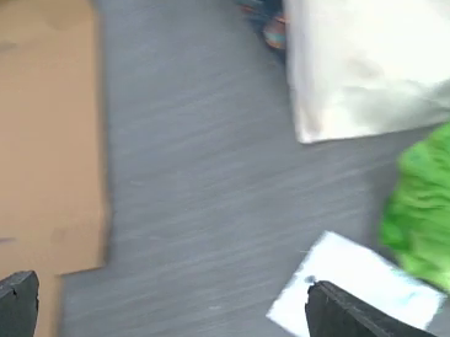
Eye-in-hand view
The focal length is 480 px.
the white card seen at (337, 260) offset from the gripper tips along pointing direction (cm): 16.6
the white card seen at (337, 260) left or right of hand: right
